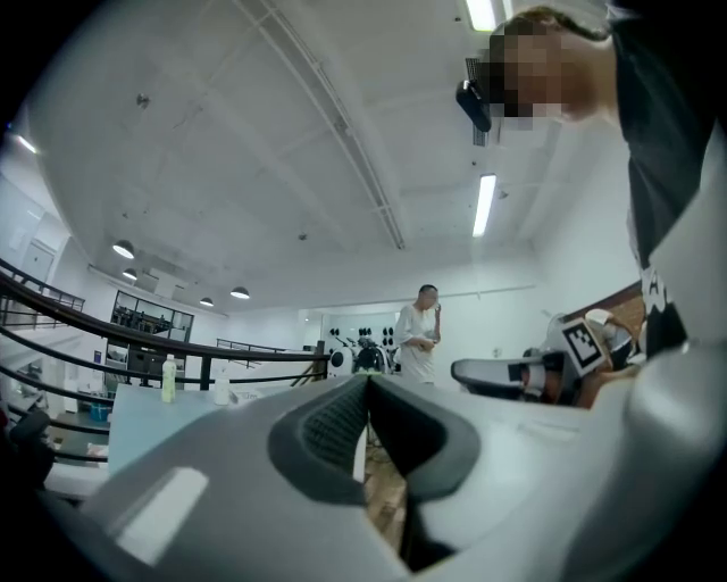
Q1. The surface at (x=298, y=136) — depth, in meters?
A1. 1.80 m

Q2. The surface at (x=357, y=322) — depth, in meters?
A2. 6.27 m

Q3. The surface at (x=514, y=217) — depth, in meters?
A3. 2.83 m

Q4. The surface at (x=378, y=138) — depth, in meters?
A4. 1.86 m

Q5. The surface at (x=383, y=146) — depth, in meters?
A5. 1.98 m

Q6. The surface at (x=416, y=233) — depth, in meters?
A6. 3.88 m

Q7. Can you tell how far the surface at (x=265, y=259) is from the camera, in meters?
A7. 4.78 m

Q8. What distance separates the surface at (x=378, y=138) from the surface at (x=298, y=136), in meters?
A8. 1.12 m

